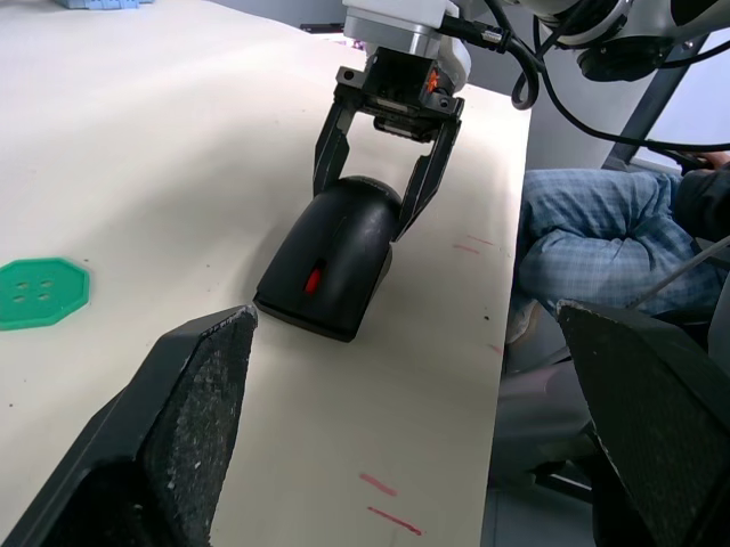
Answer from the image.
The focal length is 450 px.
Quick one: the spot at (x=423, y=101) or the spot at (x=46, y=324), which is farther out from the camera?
The spot at (x=423, y=101)
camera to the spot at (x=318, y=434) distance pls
188 mm
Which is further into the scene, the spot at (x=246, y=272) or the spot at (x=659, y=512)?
The spot at (x=246, y=272)
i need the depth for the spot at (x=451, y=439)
200 mm
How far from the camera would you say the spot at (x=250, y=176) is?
345 mm
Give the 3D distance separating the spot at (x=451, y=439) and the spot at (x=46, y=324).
193 mm
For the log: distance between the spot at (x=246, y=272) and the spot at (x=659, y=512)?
226 mm
